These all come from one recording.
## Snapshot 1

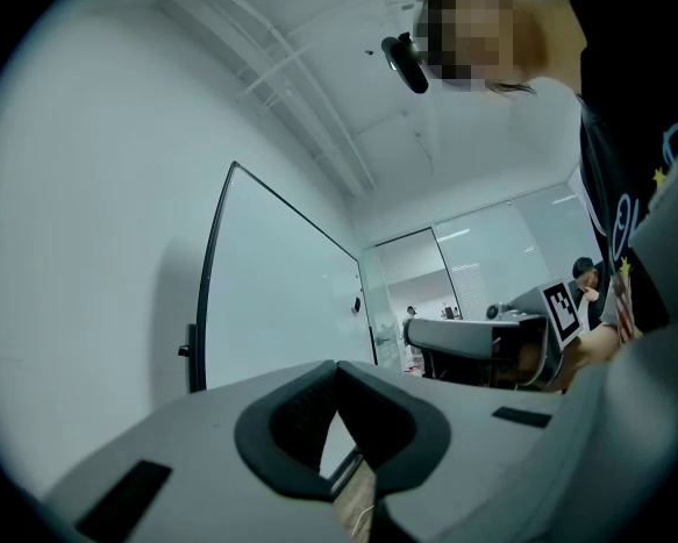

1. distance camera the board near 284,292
0.55 metres.
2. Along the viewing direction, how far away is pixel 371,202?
2.78 metres.
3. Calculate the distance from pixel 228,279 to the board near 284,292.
0.20 metres.
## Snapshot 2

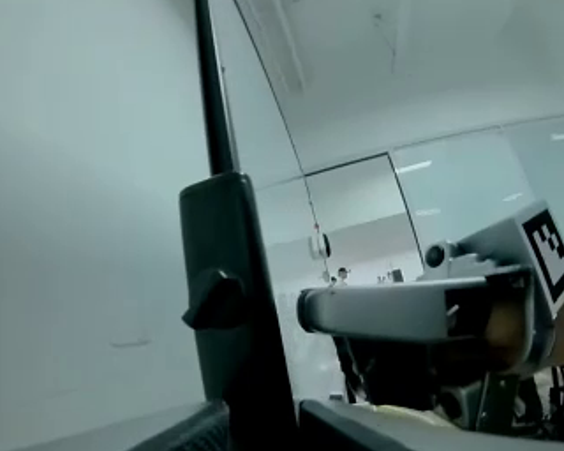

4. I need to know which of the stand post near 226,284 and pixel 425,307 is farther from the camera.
Pixel 425,307.
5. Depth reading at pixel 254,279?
0.11 metres.
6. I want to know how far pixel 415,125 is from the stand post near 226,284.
2.99 metres.
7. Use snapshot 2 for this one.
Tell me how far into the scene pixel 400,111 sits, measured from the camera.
2.60 metres.
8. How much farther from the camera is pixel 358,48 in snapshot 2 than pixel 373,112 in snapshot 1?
0.90 metres.
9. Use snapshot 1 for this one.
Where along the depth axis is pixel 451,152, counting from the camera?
2.30 metres.
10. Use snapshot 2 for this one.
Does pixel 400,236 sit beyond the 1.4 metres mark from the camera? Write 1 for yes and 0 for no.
1
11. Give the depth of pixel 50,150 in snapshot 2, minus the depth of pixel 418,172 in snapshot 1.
-2.11 metres.
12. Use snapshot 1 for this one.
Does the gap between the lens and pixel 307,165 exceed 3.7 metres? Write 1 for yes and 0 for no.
0
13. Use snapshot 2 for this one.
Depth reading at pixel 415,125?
2.54 metres.
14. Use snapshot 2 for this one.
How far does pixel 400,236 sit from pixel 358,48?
2.03 metres.
